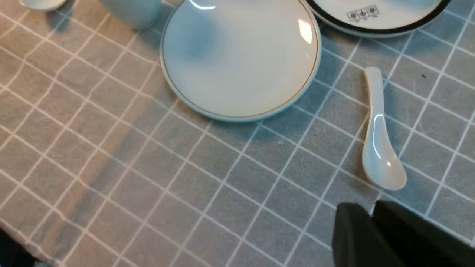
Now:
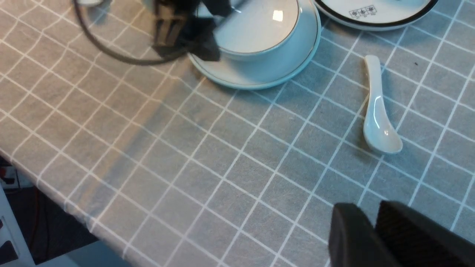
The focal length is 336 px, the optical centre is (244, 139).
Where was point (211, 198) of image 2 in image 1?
[189, 237]
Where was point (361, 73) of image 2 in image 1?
[360, 89]
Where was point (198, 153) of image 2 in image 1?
[175, 185]
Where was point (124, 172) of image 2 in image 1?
[91, 208]
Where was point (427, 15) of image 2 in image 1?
[438, 17]
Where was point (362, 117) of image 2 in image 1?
[361, 141]
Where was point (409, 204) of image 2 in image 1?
hidden
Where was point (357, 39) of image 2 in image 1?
[356, 47]
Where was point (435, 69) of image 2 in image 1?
[446, 83]
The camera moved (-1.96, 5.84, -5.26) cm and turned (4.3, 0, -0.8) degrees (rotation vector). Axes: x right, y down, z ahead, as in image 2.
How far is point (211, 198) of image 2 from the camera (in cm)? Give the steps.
Match in image 1: (189, 237)
Lens distortion: small
Corrected for the turn = (189, 237) rotated by (-4.3, 0, 0.8) degrees = (186, 264)
Parallax in y = 264 - 198 = 66 px
Pixels from centre = 264 - 139 = 125 px
Depth = (focal length × move down - pixels from centre × move ahead) / parallax = (336 × 5.84 - 125 × (-5.26)) / 66 = (1962.24 - (-657.5)) / 66 = 2619.74 / 66 = 39.7 cm
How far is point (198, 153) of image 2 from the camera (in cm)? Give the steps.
Match in image 1: (175, 185)
Lens distortion: small
Corrected for the turn = (175, 185) rotated by (-4.3, 0, 0.8) degrees = (173, 210)
Parallax in y = 210 - 153 = 57 px
Pixels from centre = 210 - 139 = 71 px
Depth = (focal length × move down - pixels from centre × move ahead) / parallax = (336 × 5.84 - 71 × (-5.26)) / 57 = (1962.24 - (-373.46)) / 57 = 2335.7 / 57 = 41.0 cm
